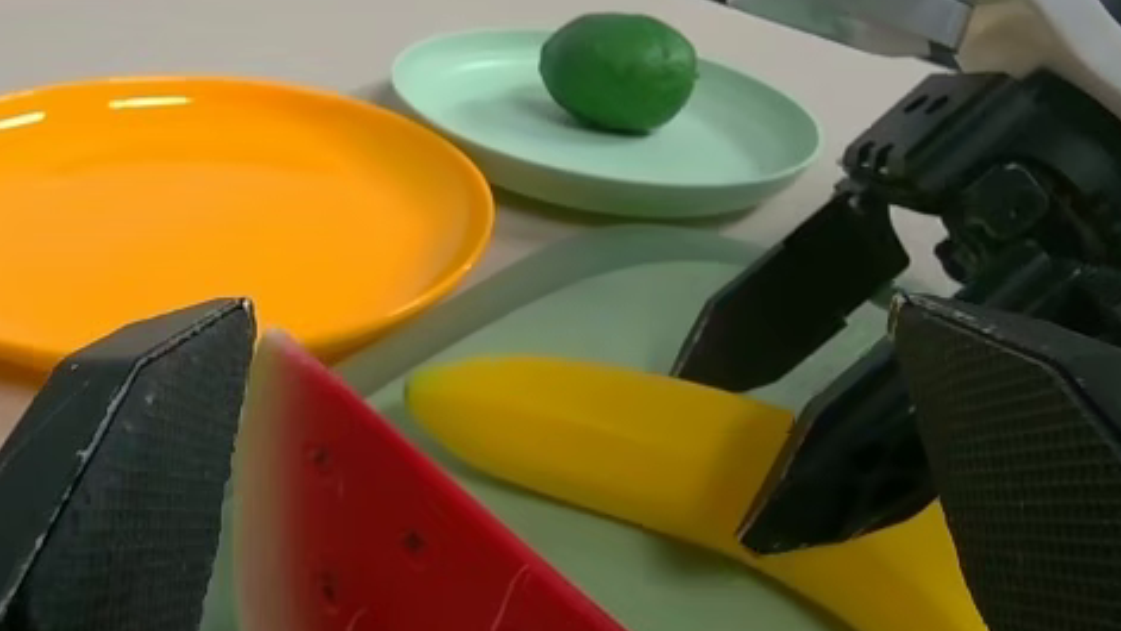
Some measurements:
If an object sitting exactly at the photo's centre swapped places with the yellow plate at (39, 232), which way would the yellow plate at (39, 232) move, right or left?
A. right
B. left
A
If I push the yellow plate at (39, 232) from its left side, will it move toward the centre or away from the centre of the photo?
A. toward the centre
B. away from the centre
A
